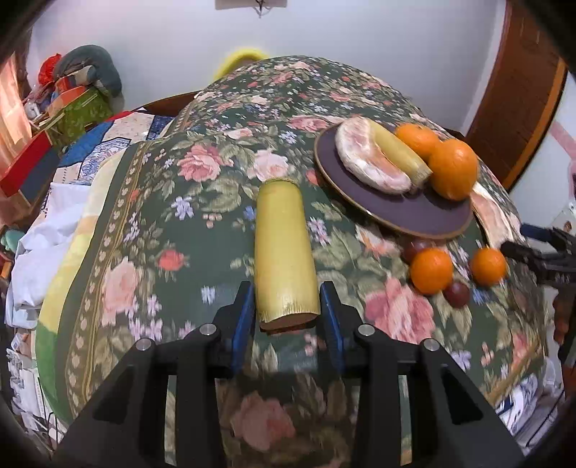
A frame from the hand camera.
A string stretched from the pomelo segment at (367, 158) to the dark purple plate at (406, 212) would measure 6.6 centimeters.
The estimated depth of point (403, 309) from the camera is 13.2 centimeters.
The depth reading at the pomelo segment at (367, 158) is 20.0 centimeters.
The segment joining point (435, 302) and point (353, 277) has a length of 7.0 centimeters.
